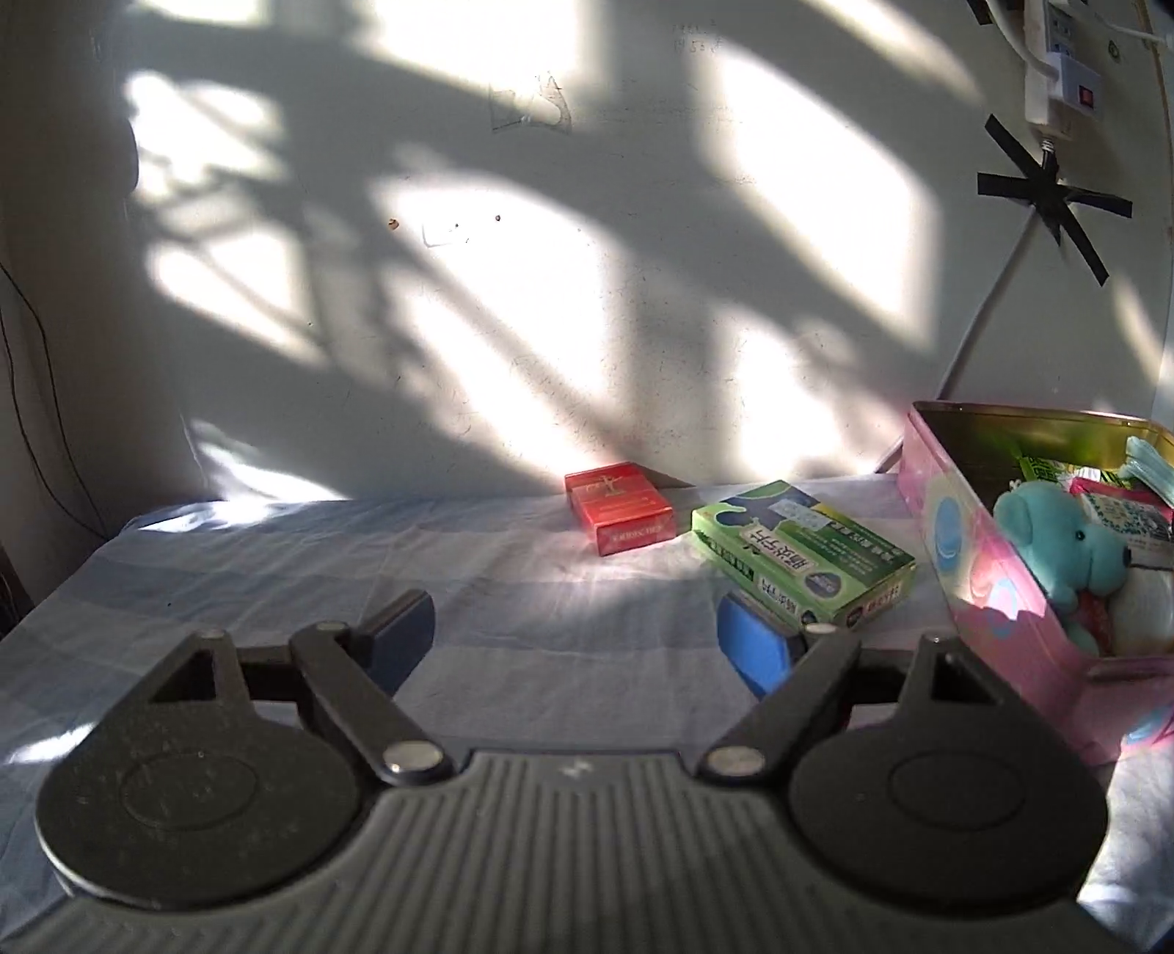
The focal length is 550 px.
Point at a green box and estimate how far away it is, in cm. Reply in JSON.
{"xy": [792, 551], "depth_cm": 28.9}
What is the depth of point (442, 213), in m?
0.35
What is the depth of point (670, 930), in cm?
3.6
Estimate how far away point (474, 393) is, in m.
0.42
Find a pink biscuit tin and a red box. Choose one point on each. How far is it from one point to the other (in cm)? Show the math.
Pink biscuit tin: at (976, 561), depth ≈ 22.9 cm
Red box: at (617, 505), depth ≈ 37.1 cm
Offset across the image ≈ 18.4 cm
Depth offset = 37.1 − 22.9 = 14.2 cm
Total distance = √(offset across the image² + depth offset²) = √(18.4² + 14.2²) = 23.2 cm
